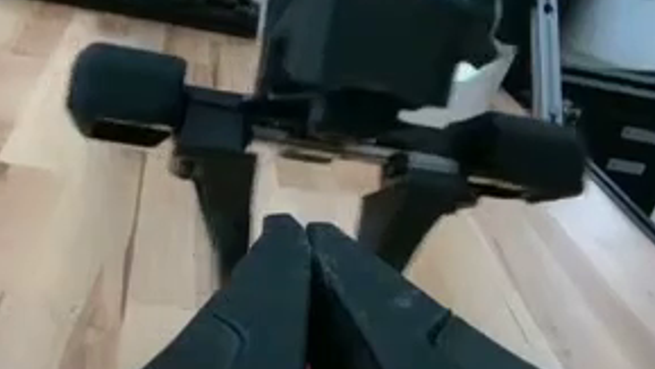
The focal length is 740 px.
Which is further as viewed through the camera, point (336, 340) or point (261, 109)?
point (261, 109)

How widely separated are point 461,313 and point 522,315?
40 mm

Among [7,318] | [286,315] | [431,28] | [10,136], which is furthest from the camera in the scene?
[10,136]

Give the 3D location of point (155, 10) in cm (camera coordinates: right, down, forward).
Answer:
(-17.1, -17.2, 70.0)

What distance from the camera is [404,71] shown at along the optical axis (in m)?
0.226

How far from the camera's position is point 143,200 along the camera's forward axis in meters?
0.423

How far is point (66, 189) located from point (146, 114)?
18.0 centimetres

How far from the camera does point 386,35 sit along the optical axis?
22.3cm

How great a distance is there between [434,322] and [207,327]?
0.022 m

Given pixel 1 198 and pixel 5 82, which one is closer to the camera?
pixel 1 198

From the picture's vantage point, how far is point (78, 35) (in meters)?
0.606

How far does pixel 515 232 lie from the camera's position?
1.721ft

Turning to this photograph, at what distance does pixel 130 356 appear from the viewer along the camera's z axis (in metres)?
0.316

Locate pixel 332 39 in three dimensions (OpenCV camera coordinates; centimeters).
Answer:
(0.1, -4.4, 21.9)

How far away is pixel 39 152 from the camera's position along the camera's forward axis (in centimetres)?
43.2

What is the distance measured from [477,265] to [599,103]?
44.7cm

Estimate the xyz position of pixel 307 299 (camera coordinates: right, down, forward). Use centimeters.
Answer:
(-0.3, 1.3, 8.3)

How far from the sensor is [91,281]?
34.9 centimetres

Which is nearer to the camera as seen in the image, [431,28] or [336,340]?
[336,340]

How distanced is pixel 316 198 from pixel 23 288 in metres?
0.219

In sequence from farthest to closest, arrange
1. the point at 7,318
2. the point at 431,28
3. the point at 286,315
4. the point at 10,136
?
the point at 10,136
the point at 7,318
the point at 431,28
the point at 286,315

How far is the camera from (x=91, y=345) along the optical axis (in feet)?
1.035

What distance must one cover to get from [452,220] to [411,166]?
262mm
